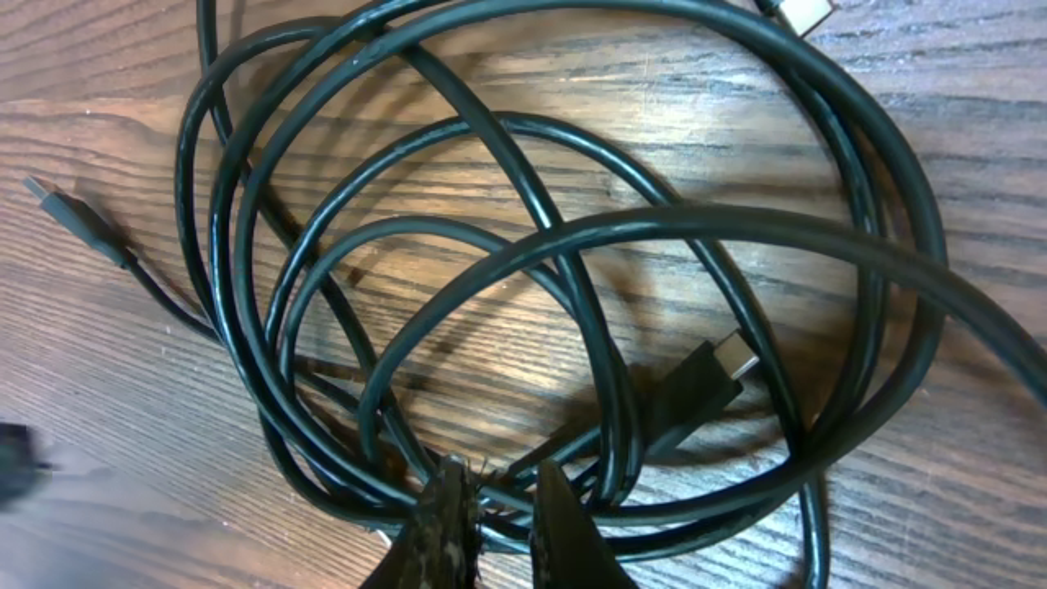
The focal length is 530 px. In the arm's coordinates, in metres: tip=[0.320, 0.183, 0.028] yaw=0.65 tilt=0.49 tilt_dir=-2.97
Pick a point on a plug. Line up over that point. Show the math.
Plug: at (77, 218)
Going straight down, the gripper lands at: (586, 407)
Offset right in the image ≈ -0.200 m
Offset up in the image ≈ 0.039 m
Image right, in the arm's axes = (cos(yaw), sin(yaw)) = (cos(0.65), sin(0.65)) = (0.796, 0.605)
Image up, in the arm's axes = (-sin(yaw), cos(yaw)) = (-0.605, 0.796)
Move = offset right × image right + offset up × image up = -0.200 × (0.796, 0.605) + 0.039 × (-0.605, 0.796) = (-0.183, -0.090) m
Target = tip + move = (0.320, 0.183) + (-0.183, -0.090) = (0.137, 0.093) m
Length of the move = √((-0.183)² + (-0.090)²) = 0.204 m
Lined up before moving (within 0.02 m)? 0.204 ≥ 0.02, so no
